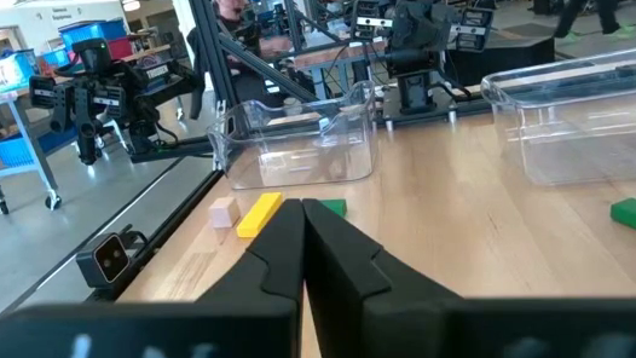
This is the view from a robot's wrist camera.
After rotating the image 180 degrees, does the green block at column 631, row 212 appear to the left of the long yellow block at column 266, row 206?
Answer:
Yes.
Were the photo reflected across its vertical midline, where would the green block at column 631, row 212 end up, right or left?
Answer:
Left.
By the rule that equal-sized things look smaller with distance, which of two equal-sized objects at these positions would seem smallest, the green block at column 631, row 212 or the long yellow block at column 266, row 206?
Answer:
The long yellow block.
